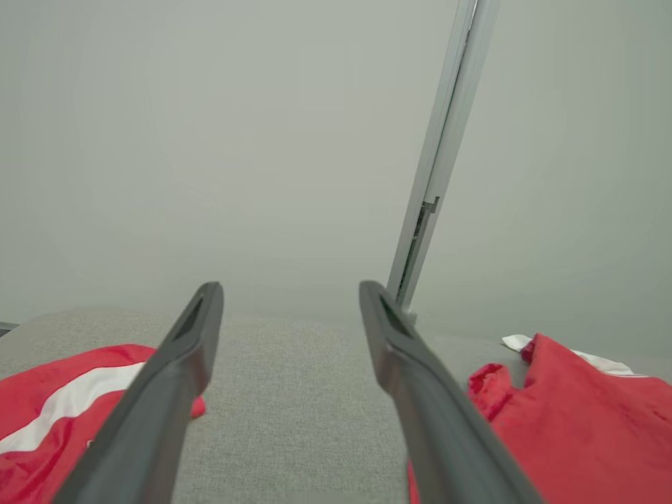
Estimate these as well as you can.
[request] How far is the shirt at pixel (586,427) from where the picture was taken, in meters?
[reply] around 0.317 meters
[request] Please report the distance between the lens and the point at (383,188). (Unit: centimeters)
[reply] around 72.3 centimeters
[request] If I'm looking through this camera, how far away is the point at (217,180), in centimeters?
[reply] around 68.0 centimeters
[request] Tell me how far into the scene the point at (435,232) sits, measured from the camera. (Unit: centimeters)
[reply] around 76.7 centimeters
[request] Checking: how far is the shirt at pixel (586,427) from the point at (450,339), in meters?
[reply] around 0.183 meters
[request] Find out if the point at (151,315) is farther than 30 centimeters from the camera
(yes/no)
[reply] yes
